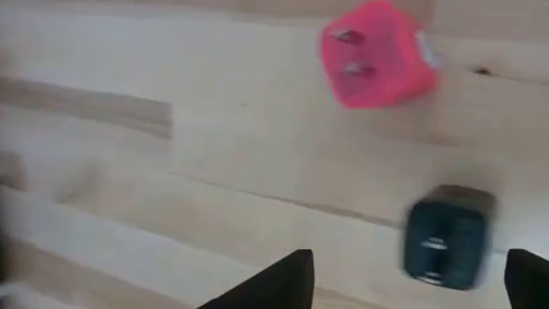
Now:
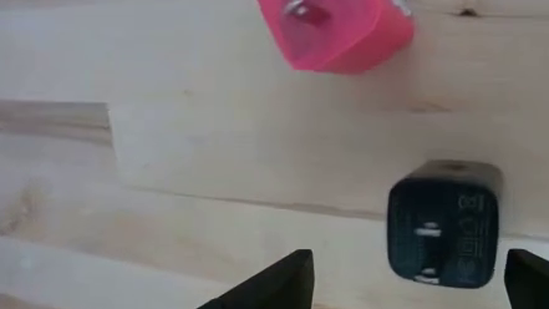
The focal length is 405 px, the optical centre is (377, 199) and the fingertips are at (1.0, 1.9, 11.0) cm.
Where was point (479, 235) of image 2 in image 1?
[474, 250]
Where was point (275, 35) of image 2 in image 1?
[331, 81]
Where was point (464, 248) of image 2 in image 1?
[462, 259]
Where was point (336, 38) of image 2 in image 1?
[379, 88]
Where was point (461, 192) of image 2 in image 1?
[465, 216]
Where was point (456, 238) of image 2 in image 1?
[456, 251]
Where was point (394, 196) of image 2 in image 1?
[414, 213]
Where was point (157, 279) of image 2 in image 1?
[196, 256]
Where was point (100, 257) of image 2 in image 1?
[147, 232]
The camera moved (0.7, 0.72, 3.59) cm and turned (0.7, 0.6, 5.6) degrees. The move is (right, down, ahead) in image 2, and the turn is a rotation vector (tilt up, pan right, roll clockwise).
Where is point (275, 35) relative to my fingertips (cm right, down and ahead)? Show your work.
In image 1: (331, 81)
Lens distortion: small
Without the rotation = (331, 81) rotated by (-0.7, -0.6, -5.6) degrees = (316, 91)
Shift in y = 91 − 35 = 56 px
Pixels from centre = 91 − 199 = -108 px
Depth = (focal length × move down − pixels from centre × move ahead) / shift = (405 × 0.72 − (-108) × 3.59) / 56 = (291.6 − (-387.72)) / 56 = 679.32 / 56 = 12.1 cm
Right of the camera = (x − centre x) × depth / focal length = (275 − 377) × 12.1 / 405 = -3.0 cm
Down from the camera = (y − centre y) × depth / focal length = (35 − 199) × 12.1 / 405 = -4.9 cm
From the fingertips = (right, down, depth) − fingertips = (-3.0, -4.9, 12.1) − (1.0, 1.9, 11.0) = (-4.0, -6.8, 1.1) cm
If I closed now, would that point be between the fingertips? no
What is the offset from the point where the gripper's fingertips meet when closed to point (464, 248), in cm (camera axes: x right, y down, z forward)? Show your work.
In image 1: (462, 259)
Lens distortion: small
Without the rotation = (462, 259) rotated by (-0.7, -0.6, -5.6) degrees = (463, 256)
Shift in y = 256 − 248 = 8 px, too small to triangulate
Depth by eye ≈ 11.4 cm
Right of the camera = (x − centre x) × depth / focal length = (464 − 377) × 11.4 / 405 = 2.4 cm
Down from the camera = (y − centre y) × depth / focal length = (248 − 199) × 11.4 / 405 = 1.4 cm
From the fingertips = (right, down, depth) − fingertips = (2.4, 1.4, 11.4) − (1.0, 1.9, 11.0) = (1.4, -0.5, 0.4) cm
If I closed now, would that point be between the fingertips? maybe
